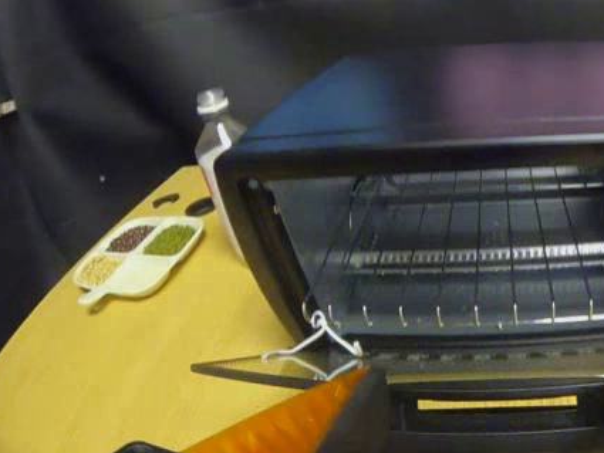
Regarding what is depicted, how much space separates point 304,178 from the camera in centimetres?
21.5

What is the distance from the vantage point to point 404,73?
0.291 m

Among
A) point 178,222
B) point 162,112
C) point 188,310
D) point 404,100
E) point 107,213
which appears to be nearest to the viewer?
point 404,100

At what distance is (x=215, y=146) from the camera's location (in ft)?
1.352

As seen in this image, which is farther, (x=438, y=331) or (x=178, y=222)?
(x=178, y=222)

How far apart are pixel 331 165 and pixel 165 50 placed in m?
0.687

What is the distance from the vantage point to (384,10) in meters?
0.625

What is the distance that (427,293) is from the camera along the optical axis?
0.336 m

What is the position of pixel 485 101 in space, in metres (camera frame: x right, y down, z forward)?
(0.090, -0.073, 0.213)

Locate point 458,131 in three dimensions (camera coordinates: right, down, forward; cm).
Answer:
(6.6, -4.8, 19.0)

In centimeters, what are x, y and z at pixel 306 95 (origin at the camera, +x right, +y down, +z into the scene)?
(-0.1, -9.3, 28.7)

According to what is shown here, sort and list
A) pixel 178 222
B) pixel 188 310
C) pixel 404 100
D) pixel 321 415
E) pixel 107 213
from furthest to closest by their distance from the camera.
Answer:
1. pixel 107 213
2. pixel 178 222
3. pixel 188 310
4. pixel 404 100
5. pixel 321 415

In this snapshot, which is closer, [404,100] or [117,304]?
[404,100]

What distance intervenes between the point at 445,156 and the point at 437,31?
0.543 meters

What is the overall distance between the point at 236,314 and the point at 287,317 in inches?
5.31

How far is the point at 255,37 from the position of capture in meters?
0.708

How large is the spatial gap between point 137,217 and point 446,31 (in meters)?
0.553

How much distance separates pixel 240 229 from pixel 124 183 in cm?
75.2

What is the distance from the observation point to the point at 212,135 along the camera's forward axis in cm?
41.1

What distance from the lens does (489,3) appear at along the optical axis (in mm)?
566

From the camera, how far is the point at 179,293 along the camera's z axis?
1.570ft

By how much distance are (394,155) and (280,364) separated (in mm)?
229

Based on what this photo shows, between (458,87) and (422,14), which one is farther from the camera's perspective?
(422,14)
